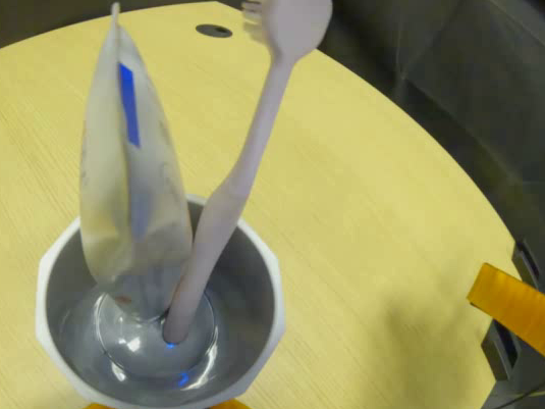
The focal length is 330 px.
Input: How far is point (302, 156) to point (33, 274)?
A. 12.6cm B. 25.7cm
Output: B.
Input: Which is the far one, point (302, 156) or point (70, 406)?
A. point (70, 406) B. point (302, 156)
Output: B.
Input: Depth to point (205, 36), please.
A. 23.2cm B. 39.7cm
Output: B.
Input: Is the camera more than 20cm away from point (216, 62)?
A. No B. Yes
Output: B.
Input: depth from camera for point (315, 235)
A. 6.3cm B. 26.6cm C. 54.7cm D. 12.9cm
Output: B.
Input: distance point (373, 241) and point (70, 406)
A. 86.5cm B. 49.5cm C. 28.3cm
Output: C.
